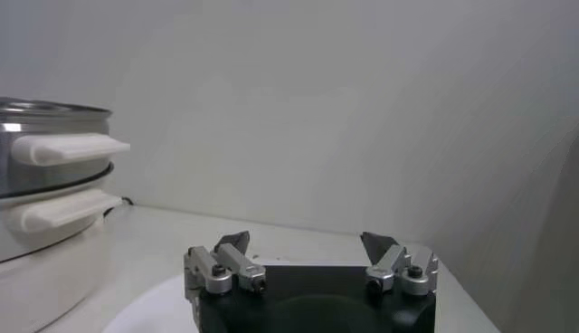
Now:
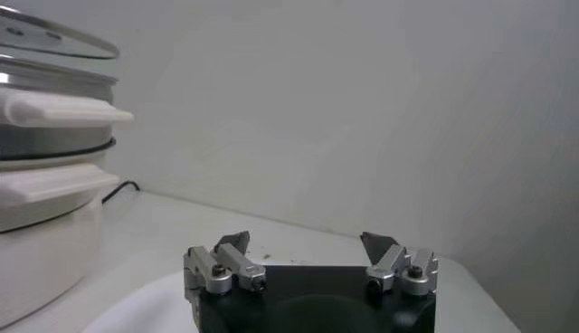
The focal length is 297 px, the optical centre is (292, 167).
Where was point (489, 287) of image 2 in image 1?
[459, 267]
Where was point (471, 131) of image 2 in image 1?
[432, 130]
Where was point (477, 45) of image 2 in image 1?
[430, 53]
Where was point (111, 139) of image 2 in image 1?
[110, 164]
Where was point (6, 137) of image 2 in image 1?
[30, 175]
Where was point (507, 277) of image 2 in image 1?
[473, 257]
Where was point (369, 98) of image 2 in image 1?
[339, 105]
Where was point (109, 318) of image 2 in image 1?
[124, 317]
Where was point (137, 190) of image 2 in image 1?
[131, 205]
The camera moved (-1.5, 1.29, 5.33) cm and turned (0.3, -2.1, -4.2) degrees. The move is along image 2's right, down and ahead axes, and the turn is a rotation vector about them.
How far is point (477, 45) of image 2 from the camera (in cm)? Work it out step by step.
Match in image 1: (430, 53)
Lens distortion: small
Corrected for the turn = (430, 53) rotated by (-0.3, 2.1, 4.2) degrees = (451, 64)
Shift in x = 451 - 477 = -26 px
Pixels from centre = 451 - 292 = 159 px
Depth = (focal length × move right - pixels from centre × move ahead) / shift = (297 × (-1.5) - 159 × 5.33) / (-26) = (-445.5 - 847.47) / (-26) = -1292.97 / (-26) = 49.7 cm
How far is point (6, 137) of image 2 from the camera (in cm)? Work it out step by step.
Match in image 1: (30, 175)
Lens distortion: small
Corrected for the turn = (30, 175) rotated by (-0.3, 2.1, 4.2) degrees = (49, 158)
Shift in x = 49 - 6 = 43 px
Pixels from centre = 49 - 292 = -243 px
Depth = (focal length × move right - pixels from centre × move ahead) / shift = (297 × (-1.5) - (-243) × 5.33) / 43 = (-445.5 - (-1295.19)) / 43 = 849.69 / 43 = 19.8 cm
